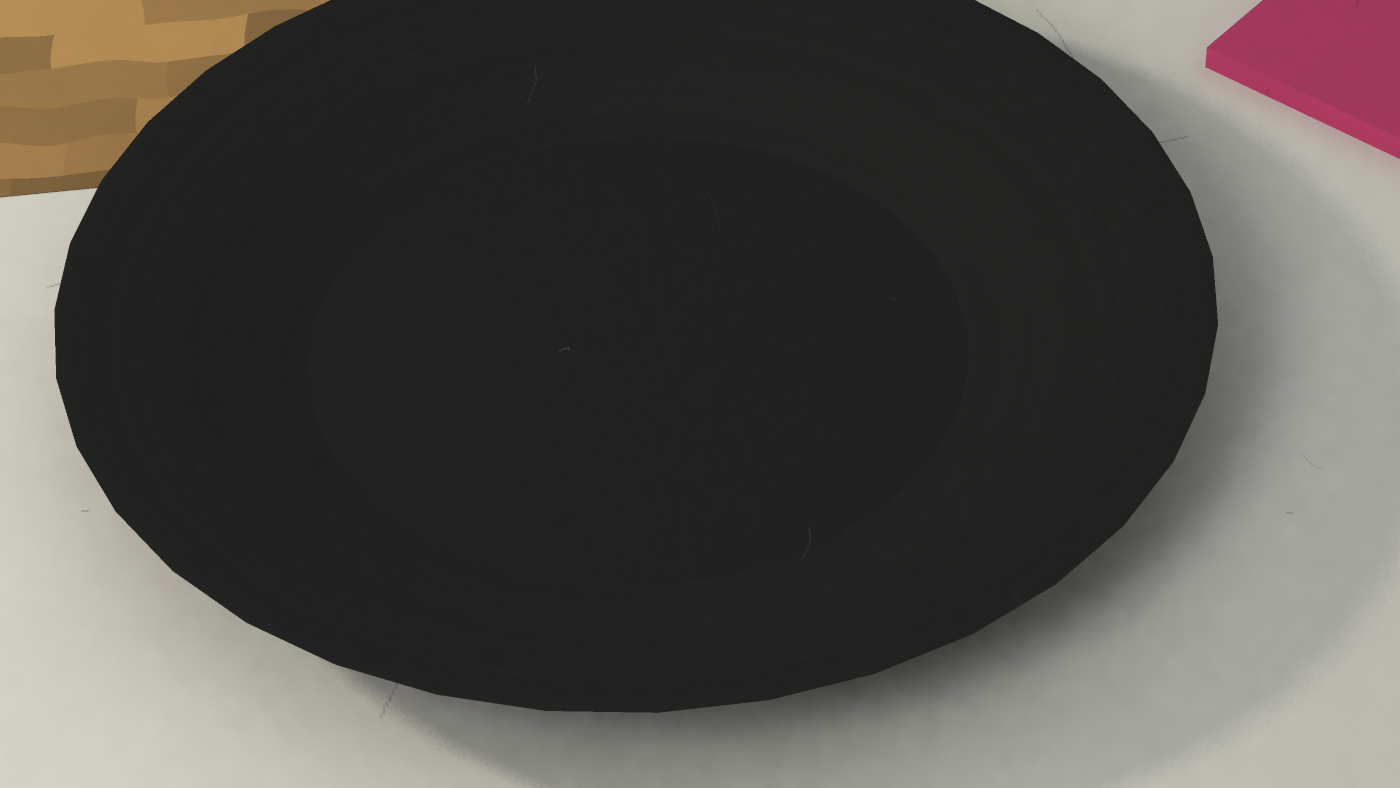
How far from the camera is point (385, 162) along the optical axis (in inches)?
39.55

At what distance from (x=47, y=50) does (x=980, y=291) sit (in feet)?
0.849

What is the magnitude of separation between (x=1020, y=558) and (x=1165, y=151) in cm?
16.9

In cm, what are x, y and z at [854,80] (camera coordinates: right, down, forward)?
(3.9, -7.9, 101.7)

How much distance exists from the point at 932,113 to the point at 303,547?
8.17 inches

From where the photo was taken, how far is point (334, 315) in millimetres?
970

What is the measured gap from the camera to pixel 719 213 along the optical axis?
3.261 feet

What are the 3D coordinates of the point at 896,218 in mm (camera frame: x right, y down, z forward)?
(48, -43, 991)

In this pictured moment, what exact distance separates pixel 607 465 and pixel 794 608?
0.067m

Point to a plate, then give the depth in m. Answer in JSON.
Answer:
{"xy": [634, 338], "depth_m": 0.961}

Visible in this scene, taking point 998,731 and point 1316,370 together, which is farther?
point 1316,370

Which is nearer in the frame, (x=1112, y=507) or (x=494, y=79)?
(x=1112, y=507)

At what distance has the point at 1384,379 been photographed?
952mm

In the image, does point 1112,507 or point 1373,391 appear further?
point 1373,391

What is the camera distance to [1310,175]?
1007 millimetres

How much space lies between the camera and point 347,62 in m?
1.017

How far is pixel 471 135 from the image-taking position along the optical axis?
1.013 meters

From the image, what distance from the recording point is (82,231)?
96.2 centimetres
